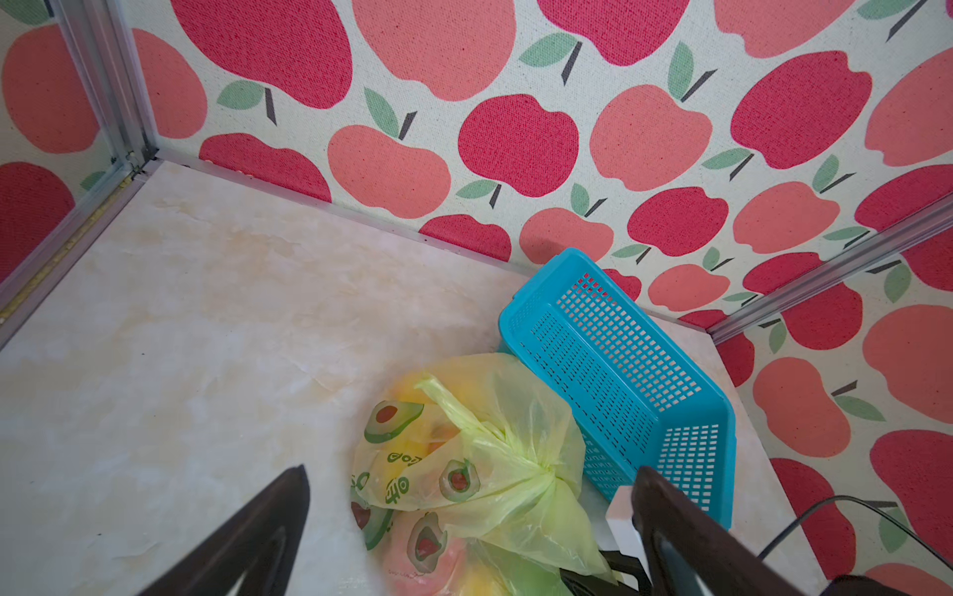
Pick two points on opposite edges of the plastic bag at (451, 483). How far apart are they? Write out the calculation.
Real size ≈ 23.1 cm
Edges: (351, 504), (583, 457)
Apparent size = √((583 − 351)² + (504 − 457)²) = 237 px
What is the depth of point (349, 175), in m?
0.522
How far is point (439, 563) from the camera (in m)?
0.276
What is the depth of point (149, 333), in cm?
34.0
